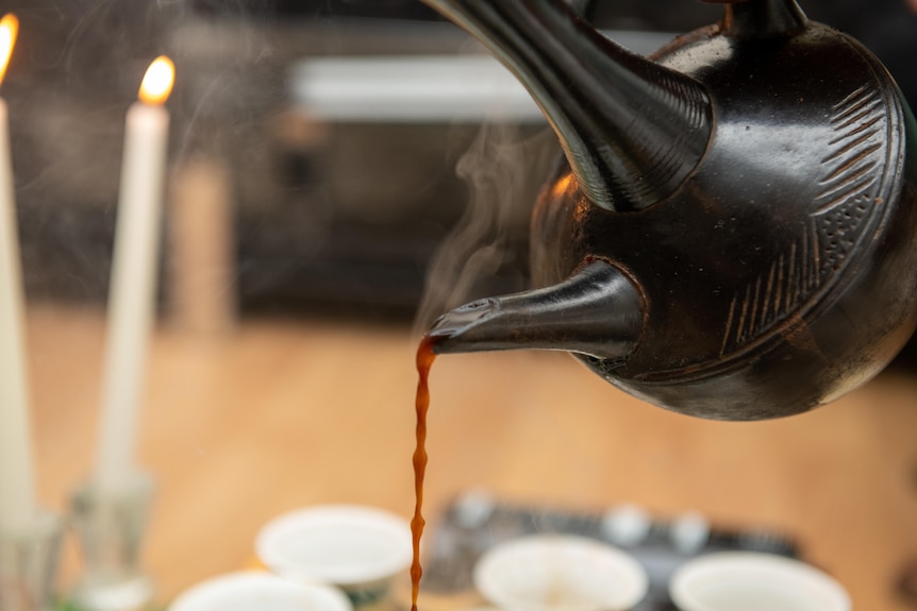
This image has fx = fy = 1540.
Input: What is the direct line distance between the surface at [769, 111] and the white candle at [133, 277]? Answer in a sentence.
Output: As the crow flies, the surface at [769, 111] to the white candle at [133, 277] is 13.3 inches.
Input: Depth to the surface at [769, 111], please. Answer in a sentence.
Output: The camera sees the surface at [769, 111] at a depth of 18.7 inches.
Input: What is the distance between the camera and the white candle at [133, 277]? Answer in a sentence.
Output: The distance from the camera to the white candle at [133, 277] comes out to 27.7 inches.
